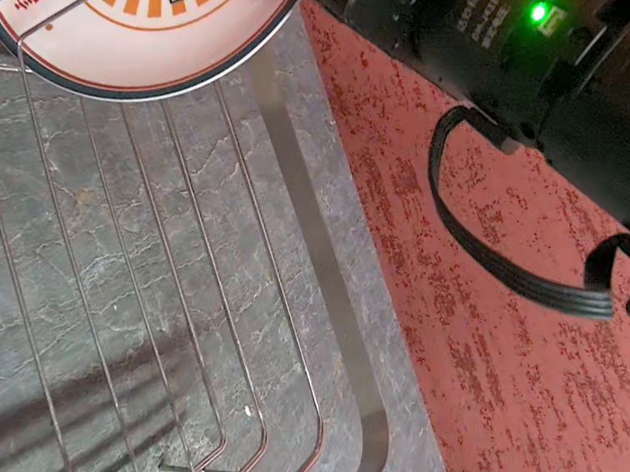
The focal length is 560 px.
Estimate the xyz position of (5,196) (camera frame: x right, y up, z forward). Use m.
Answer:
(-0.144, 0.018, 0.251)

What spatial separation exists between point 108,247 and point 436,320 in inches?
17.63

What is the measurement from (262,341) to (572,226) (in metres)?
0.357

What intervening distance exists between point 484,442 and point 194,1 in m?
0.566

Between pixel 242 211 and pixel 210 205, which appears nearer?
pixel 210 205

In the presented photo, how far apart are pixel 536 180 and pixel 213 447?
0.423m

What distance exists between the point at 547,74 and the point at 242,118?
320mm

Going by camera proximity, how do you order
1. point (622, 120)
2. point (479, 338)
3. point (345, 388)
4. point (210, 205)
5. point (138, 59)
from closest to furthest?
point (622, 120) → point (138, 59) → point (210, 205) → point (345, 388) → point (479, 338)

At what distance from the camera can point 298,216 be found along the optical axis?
469 mm

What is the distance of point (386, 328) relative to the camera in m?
0.563

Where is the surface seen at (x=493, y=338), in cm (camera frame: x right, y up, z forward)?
(19.4, -10.3, 63.0)

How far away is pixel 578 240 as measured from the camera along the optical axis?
22.66 inches

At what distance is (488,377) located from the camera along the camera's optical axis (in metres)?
0.638

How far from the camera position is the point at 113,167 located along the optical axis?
0.311 m

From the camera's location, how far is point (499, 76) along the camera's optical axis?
15.8 cm

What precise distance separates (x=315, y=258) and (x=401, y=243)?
22.5cm

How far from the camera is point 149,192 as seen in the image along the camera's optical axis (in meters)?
0.323

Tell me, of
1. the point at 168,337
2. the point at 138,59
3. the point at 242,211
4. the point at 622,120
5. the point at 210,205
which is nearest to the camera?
the point at 622,120

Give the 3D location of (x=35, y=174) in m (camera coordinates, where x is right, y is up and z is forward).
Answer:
(-0.138, 0.029, 0.267)

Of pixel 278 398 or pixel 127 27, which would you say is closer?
pixel 127 27

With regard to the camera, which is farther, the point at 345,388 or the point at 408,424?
the point at 408,424

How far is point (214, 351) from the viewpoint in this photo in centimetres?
34.6

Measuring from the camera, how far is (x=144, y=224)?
0.321 m
